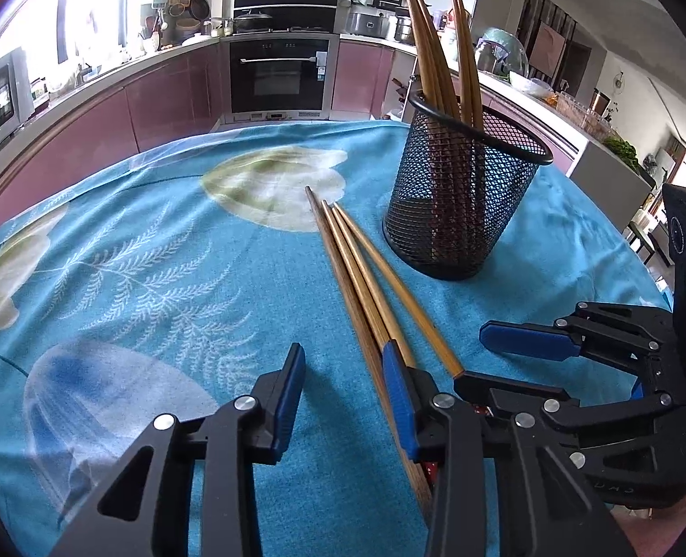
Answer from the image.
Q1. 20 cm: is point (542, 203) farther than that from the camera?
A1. Yes

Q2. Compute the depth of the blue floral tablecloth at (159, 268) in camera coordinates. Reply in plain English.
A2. Roughly 15.0 cm from the viewpoint.

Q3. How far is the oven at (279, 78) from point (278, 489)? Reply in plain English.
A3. My estimate is 239.9 cm.

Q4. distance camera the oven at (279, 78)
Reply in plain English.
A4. The camera is 174.6 cm from the oven at (279, 78).

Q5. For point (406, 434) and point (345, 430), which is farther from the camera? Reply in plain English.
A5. It would be point (345, 430).

